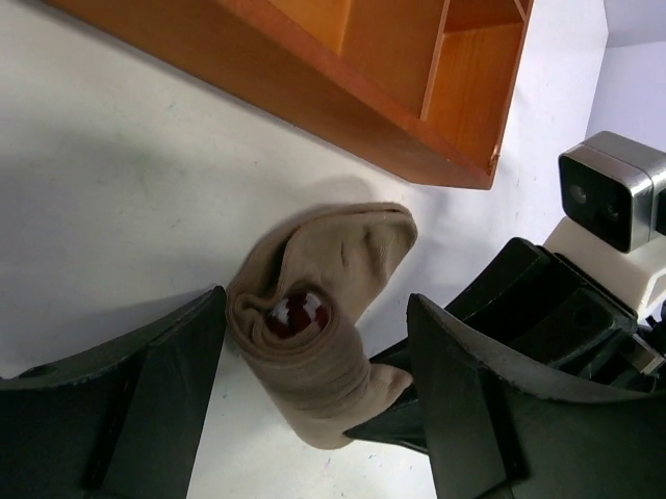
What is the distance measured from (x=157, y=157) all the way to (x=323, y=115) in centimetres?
5.7

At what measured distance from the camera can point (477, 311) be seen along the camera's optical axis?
195mm

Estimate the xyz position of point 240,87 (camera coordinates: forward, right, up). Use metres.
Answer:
(0.132, -0.030, 0.054)

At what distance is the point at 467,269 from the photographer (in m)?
0.346

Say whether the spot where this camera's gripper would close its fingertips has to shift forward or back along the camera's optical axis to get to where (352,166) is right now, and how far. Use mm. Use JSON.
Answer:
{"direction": "forward", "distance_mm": 51}

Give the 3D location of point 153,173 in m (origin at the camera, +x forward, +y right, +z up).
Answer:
(0.126, -0.055, 0.025)

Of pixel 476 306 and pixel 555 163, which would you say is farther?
pixel 555 163

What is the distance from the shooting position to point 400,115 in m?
0.136

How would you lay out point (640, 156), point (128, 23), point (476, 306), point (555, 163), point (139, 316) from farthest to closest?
point (555, 163) > point (476, 306) > point (640, 156) > point (139, 316) > point (128, 23)

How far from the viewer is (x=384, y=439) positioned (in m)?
0.187

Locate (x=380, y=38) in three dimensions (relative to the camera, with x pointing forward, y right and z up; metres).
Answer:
(0.161, 0.019, 0.085)

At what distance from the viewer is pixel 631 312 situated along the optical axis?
0.561 feet

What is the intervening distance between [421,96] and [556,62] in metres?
0.380

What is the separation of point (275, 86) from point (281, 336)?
0.285 ft

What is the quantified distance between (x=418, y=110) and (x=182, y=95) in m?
0.081

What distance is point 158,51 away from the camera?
0.113 m

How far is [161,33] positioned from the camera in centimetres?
10.1

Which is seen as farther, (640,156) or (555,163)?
(555,163)

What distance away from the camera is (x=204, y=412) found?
0.127 metres

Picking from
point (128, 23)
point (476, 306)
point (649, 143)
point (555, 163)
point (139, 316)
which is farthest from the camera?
point (649, 143)

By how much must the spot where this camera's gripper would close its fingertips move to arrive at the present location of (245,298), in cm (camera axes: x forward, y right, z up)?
(0.7, -2.7, 0.0)

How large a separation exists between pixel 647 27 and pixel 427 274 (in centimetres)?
60.1

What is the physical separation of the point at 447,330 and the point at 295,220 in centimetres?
9.2

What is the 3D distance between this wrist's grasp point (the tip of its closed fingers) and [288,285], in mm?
16

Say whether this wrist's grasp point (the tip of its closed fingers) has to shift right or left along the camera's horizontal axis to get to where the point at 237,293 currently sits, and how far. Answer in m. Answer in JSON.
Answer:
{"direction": "left", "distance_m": 0.030}

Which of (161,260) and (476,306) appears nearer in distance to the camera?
(161,260)

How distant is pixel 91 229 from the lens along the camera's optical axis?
11.5 cm
